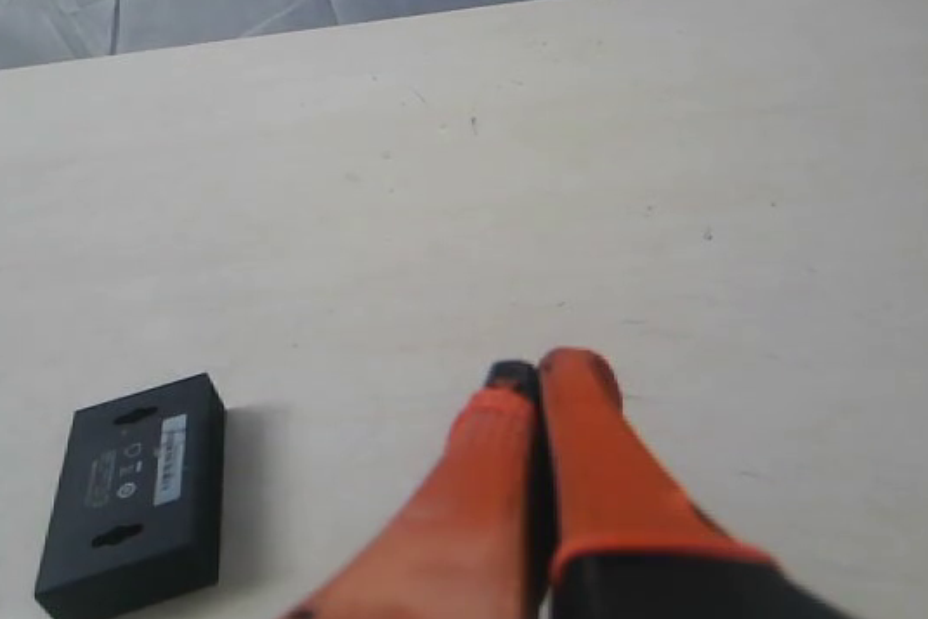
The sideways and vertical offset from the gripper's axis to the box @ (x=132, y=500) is 13.9 cm to the left and 13.1 cm down.
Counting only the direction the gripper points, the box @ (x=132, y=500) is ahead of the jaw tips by 14.5 cm.
